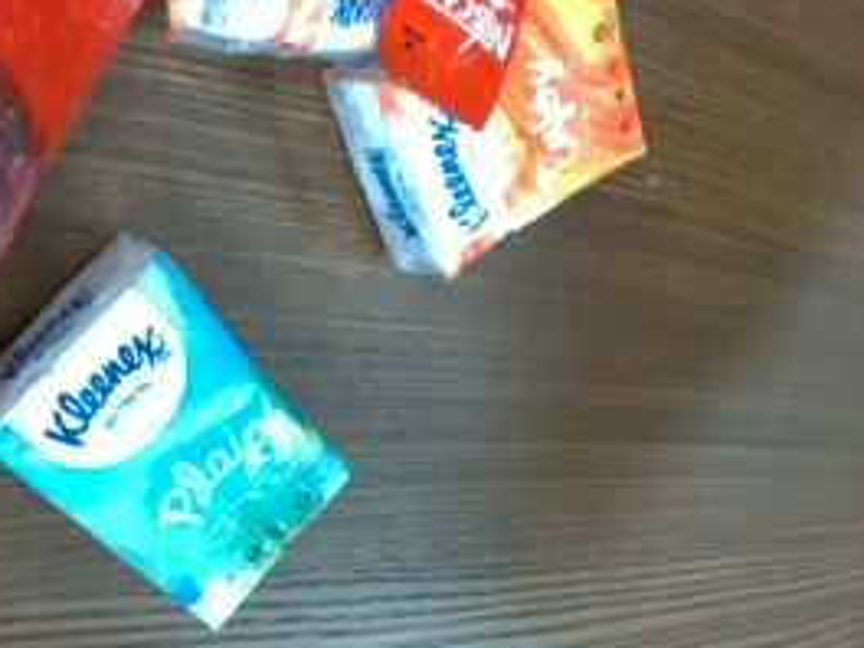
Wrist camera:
Prompt: Which way should the teal tissue pack be pushed to move it toward the nearest side edge of the photo, right or left?
Response: left

Prompt: Which side of the teal tissue pack is the inner side, facing the red packet at (453, 27), in the image, right or left?
Response: right

